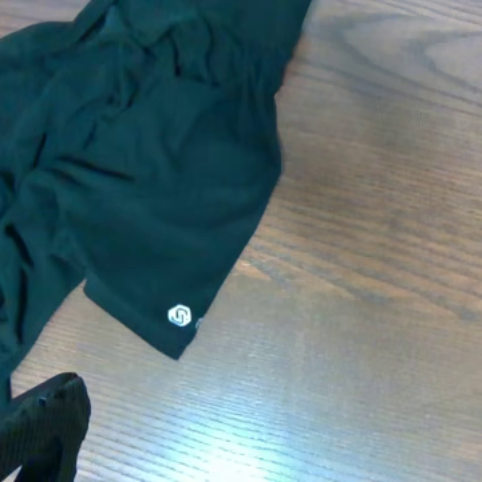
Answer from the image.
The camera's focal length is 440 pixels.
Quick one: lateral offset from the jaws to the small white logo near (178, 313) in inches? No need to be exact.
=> Left by 4 inches.
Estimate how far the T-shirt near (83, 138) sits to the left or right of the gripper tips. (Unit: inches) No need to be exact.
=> Left by 8 inches.
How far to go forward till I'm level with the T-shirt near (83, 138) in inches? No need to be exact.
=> About 13 inches.
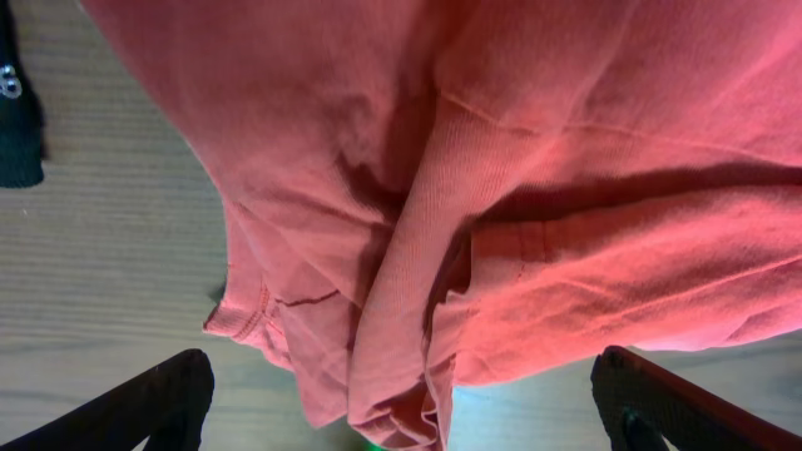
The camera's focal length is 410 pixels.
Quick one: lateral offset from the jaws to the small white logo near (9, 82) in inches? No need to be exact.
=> Left by 4 inches.
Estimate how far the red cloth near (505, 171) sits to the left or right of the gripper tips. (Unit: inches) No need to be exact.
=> Right by 1 inch.
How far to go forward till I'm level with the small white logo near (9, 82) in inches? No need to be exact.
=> About 2 inches.
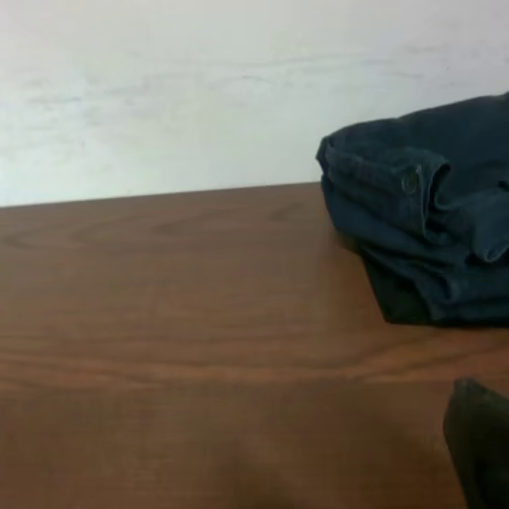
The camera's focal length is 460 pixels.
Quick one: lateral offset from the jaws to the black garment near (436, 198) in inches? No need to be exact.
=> Right by 6 inches.
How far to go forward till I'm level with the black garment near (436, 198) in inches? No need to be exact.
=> About 9 inches.
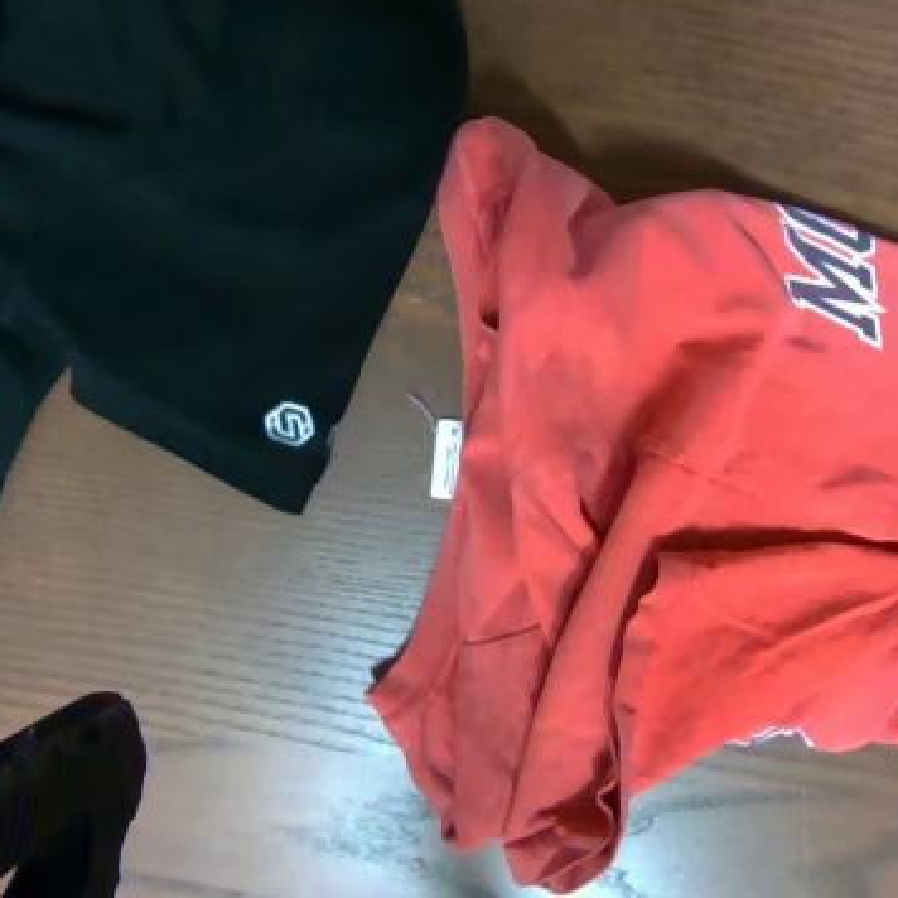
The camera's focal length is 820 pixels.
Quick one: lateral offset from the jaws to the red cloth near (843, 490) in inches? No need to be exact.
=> Right by 5 inches.
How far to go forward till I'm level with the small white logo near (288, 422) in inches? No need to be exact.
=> About 9 inches.
